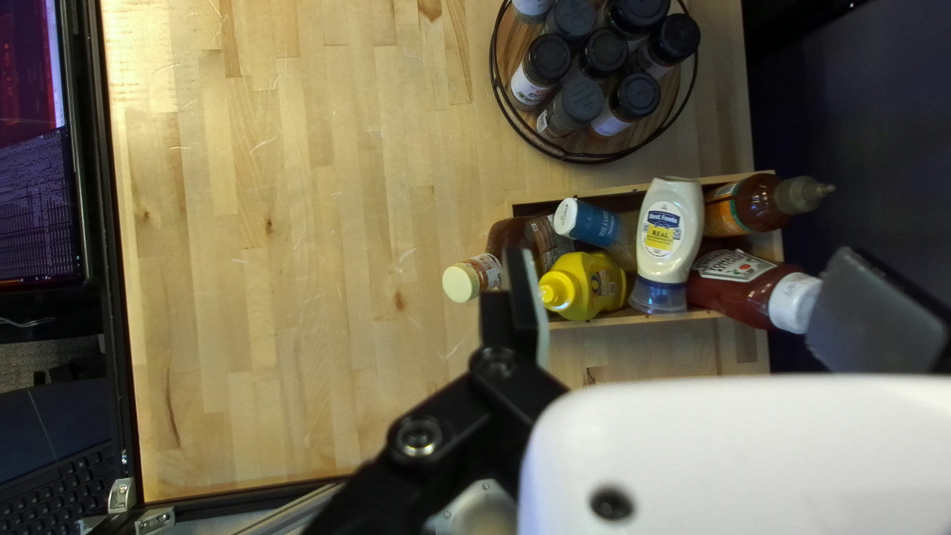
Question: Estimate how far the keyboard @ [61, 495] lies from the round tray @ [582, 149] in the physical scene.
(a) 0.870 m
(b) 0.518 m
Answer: a

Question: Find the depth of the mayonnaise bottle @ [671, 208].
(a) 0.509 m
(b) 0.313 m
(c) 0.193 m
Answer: a

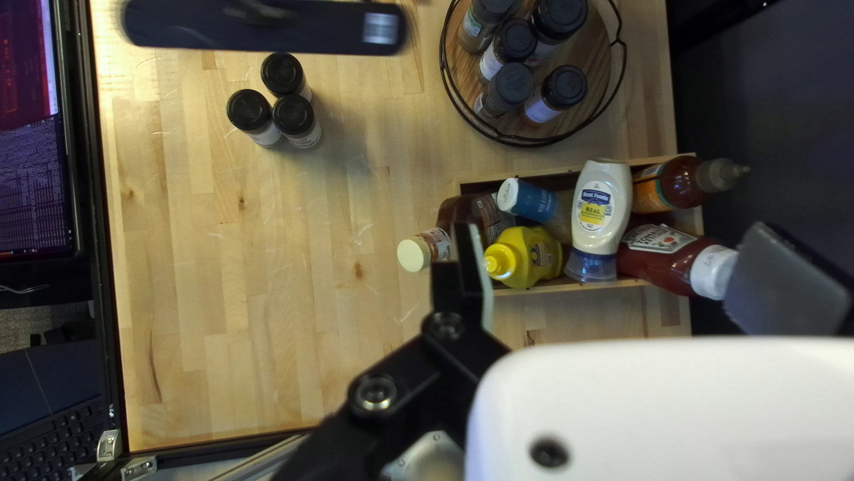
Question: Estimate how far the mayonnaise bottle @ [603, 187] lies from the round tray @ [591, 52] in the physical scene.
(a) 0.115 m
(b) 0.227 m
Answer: b

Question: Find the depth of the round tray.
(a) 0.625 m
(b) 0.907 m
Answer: a

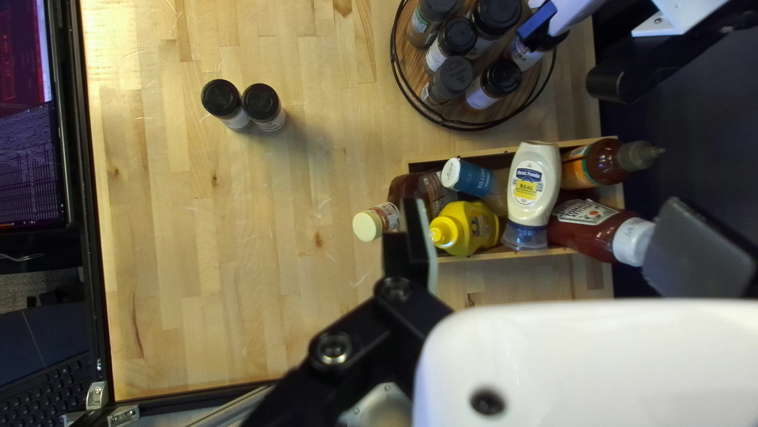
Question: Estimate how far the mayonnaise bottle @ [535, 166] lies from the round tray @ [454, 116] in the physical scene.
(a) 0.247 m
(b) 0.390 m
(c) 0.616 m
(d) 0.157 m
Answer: d

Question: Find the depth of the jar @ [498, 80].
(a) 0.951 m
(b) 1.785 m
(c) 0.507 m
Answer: c

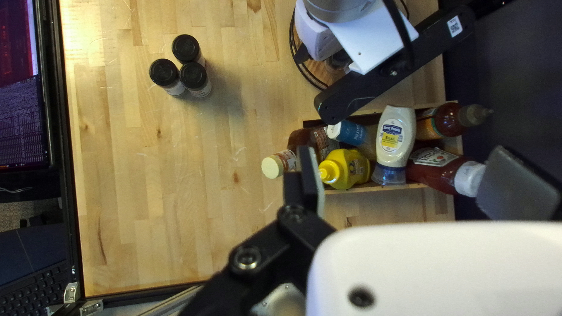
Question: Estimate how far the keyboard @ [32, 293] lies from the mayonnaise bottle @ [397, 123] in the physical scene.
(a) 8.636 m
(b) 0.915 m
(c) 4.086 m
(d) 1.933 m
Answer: b

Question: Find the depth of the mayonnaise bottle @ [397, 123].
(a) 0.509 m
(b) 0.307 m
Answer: a

